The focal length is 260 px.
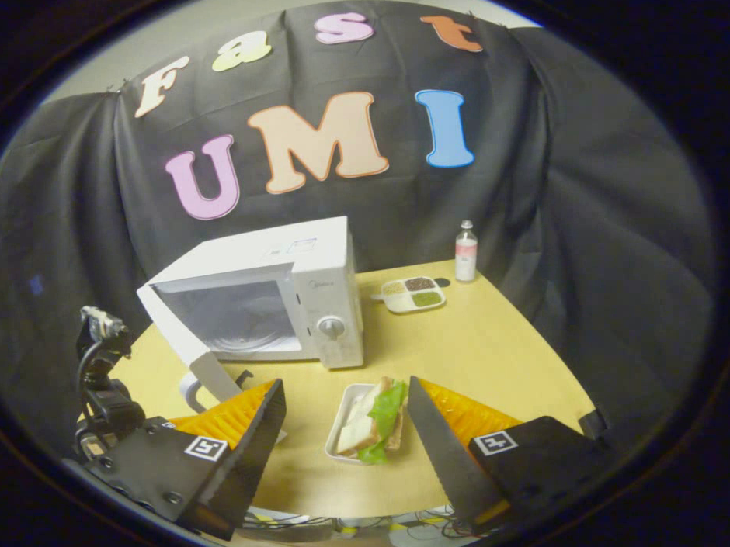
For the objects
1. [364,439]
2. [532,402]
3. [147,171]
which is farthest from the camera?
[147,171]

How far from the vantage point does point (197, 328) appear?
0.501 meters

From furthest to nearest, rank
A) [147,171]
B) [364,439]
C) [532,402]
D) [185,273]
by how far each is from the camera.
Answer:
[147,171], [185,273], [532,402], [364,439]

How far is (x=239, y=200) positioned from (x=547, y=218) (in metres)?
1.010

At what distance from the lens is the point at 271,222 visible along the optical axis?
0.708 m

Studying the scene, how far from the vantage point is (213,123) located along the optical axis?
52.7 cm

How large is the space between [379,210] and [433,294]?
1.025ft

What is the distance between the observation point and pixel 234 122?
536 mm

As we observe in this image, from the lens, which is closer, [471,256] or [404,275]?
[471,256]

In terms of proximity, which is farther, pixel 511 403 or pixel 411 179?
pixel 411 179

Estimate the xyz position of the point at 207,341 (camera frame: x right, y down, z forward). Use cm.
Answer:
(-37.3, 18.5, 48.7)

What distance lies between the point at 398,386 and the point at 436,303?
35.1cm

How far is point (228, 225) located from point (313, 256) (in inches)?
20.16

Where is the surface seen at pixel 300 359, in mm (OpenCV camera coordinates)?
(-133, 207, 483)

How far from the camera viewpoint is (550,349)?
38.1 centimetres

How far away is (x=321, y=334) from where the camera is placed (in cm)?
39.4

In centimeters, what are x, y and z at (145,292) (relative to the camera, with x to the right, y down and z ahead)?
(-40.8, 3.8, 32.9)

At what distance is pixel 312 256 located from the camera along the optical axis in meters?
0.368

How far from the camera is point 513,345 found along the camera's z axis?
42.3 centimetres

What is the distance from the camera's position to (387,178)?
2.161 feet

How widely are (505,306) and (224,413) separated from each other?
0.616 meters

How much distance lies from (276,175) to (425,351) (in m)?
0.644

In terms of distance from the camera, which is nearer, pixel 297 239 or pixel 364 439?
pixel 364 439
